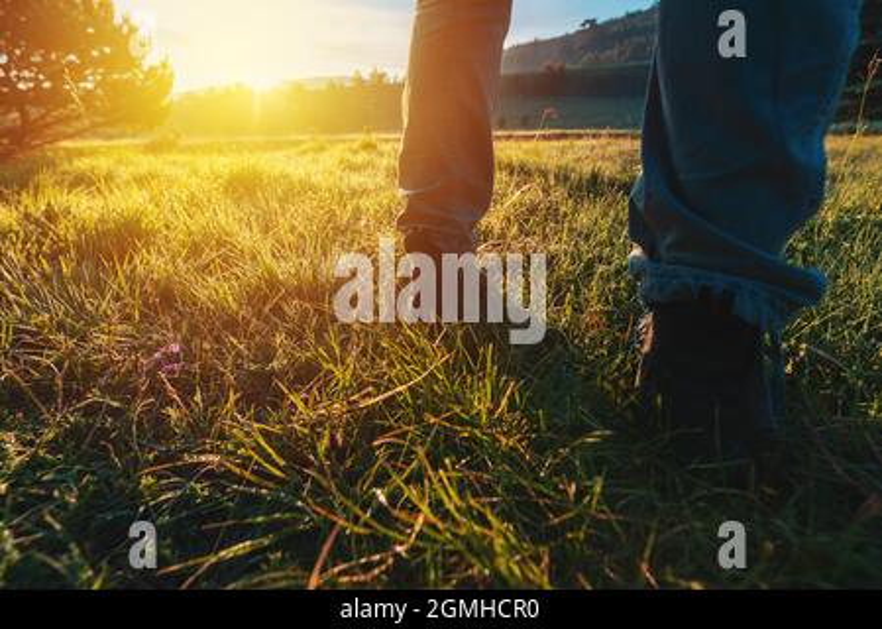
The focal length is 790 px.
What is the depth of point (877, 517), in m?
0.722
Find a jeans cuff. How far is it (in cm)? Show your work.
Location: (723, 287)
Opposite edges: (631, 272), (814, 305)
Apparent size = sqrt((814 - 631)^2 + (305 - 272)^2) = 186 px
Real size: about 18.3 cm
Distance from the camera = focal length * real size / apparent size = 790 * 18.3 / 186 = 77.7 cm
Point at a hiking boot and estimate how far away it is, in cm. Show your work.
Location: (710, 380)
Opposite edges: (668, 303), (753, 458)
Apparent size = sqrt((753 - 668)^2 + (458 - 303)^2) = 177 px
Real size: about 17.7 cm
Distance from the camera = focal length * real size / apparent size = 790 * 17.7 / 177 = 79.0 cm
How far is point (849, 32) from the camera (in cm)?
76.1
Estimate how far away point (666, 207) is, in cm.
81.2
